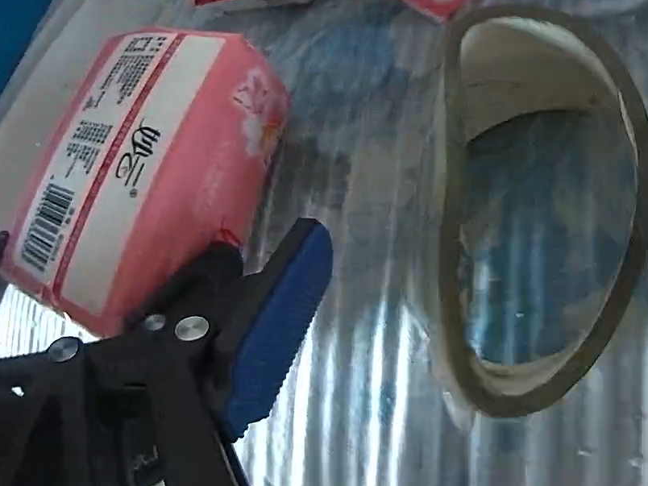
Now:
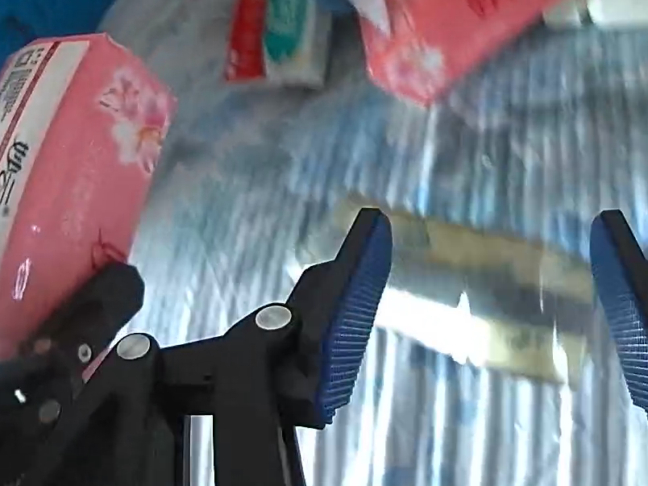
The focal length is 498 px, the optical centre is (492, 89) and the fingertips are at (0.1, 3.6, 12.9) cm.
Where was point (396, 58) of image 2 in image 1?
out of view
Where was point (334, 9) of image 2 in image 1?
out of view
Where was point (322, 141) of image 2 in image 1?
[312, 69]
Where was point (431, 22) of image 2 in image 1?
out of view
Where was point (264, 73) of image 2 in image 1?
out of view
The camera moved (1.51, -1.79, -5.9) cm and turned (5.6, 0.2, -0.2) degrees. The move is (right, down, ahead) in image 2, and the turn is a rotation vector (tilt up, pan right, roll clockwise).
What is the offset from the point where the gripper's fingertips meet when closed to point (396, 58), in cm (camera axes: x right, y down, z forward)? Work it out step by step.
Same point in image 1: out of view, so can't triangulate
Depth by eye ≈ 23.7 cm
Right of the camera = (x - centre x) · depth / focal length = (396 - 492) · 23.7 / 498 = -4.6 cm
Down from the camera = (y - centre y) · depth / focal length = (58 - 89) · 23.7 / 498 = -1.5 cm
From the fingertips = (right, down, depth) - fingertips = (-4.6, -1.5, 23.7) - (0.1, 3.6, 12.9) = (-4.7, -5.1, 10.8) cm
If I closed now, would that point be between the fingertips? no
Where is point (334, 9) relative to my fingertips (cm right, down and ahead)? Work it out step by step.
Same point in image 1: out of view, so can't triangulate
Depth by eye ≈ 28.3 cm
Right of the camera ≈ -9.4 cm
Down from the camera ≈ -4.8 cm
From the fingertips = (right, down, depth) - fingertips = (-9.4, -4.8, 28.3) - (0.1, 3.6, 12.9) = (-9.5, -8.4, 15.4) cm
If I closed now, would that point be between the fingertips? no
